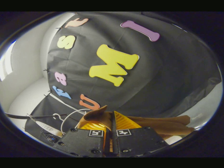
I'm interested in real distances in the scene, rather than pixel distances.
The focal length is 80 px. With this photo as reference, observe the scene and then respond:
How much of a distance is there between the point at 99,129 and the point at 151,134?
6.5 centimetres

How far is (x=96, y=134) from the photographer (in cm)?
6.5

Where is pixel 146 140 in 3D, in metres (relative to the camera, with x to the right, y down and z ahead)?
(0.035, 0.061, 0.052)

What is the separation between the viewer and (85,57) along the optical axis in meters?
0.67

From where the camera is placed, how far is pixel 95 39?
527mm

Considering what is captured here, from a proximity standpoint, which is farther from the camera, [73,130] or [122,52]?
[122,52]

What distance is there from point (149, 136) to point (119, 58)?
603 mm

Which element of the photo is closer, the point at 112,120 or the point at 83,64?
the point at 112,120

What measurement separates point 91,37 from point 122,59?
0.33 meters

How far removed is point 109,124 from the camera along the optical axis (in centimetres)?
9.5

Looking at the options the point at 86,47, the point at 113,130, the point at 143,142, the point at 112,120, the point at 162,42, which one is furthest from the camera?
the point at 86,47

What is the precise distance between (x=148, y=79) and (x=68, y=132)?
67.9 centimetres

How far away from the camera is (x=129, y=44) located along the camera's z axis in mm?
488

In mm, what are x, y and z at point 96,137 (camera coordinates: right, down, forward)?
(-15, 60, 60)

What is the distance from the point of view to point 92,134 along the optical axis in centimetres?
6.5

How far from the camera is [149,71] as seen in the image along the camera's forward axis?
1.891 ft

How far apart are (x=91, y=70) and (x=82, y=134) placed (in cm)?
73.4

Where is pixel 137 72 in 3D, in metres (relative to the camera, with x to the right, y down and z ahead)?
(0.209, -0.109, 0.625)

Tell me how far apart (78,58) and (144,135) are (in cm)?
81.7

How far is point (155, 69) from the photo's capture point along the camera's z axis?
0.55 meters

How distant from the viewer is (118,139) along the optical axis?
2.28 inches

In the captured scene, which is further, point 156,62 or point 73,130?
point 156,62

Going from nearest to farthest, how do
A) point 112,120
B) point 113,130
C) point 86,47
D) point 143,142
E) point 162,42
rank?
point 143,142 < point 113,130 < point 112,120 < point 162,42 < point 86,47
